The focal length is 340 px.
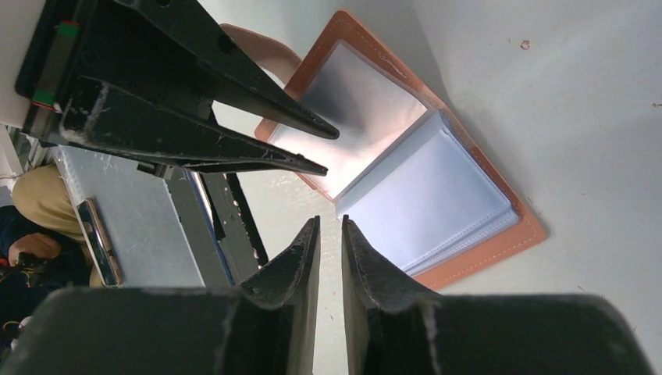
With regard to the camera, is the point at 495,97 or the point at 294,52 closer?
the point at 495,97

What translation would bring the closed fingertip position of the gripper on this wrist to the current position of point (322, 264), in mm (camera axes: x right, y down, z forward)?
(-7, 45, 124)

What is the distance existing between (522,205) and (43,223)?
0.933m

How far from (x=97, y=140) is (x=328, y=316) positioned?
0.228m

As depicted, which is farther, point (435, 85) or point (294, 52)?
point (294, 52)

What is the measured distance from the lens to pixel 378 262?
9.5cm

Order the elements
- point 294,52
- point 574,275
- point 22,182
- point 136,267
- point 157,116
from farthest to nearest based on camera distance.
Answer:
point 22,182
point 136,267
point 294,52
point 574,275
point 157,116

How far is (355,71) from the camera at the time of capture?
18.0cm

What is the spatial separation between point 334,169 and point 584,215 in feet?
0.443

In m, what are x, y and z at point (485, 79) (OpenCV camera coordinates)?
(0.075, -0.054, 0.167)

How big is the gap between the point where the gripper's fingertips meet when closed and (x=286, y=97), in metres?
0.069

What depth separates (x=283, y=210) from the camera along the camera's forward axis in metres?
0.287

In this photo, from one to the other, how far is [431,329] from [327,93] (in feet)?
0.569

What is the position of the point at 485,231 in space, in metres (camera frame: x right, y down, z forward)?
(0.080, 0.023, 0.177)

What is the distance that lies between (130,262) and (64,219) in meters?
0.322

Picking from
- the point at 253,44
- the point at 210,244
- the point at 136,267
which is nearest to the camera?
the point at 253,44

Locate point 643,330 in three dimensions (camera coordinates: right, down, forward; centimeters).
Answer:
(14.1, 6.5, 15.2)

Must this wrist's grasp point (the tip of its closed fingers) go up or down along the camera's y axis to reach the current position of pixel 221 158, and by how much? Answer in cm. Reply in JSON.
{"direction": "up", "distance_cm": 3.0}

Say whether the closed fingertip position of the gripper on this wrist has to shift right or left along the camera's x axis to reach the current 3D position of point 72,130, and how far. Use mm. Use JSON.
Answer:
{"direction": "left", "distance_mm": 81}

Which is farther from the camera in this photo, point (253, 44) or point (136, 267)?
point (136, 267)

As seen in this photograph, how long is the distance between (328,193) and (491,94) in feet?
0.392

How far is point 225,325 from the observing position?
31mm

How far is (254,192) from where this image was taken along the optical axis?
30.6cm

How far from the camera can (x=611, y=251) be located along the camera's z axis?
0.152 metres

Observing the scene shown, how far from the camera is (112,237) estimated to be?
1.906ft

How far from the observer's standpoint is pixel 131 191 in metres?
0.474

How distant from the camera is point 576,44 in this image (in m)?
0.142
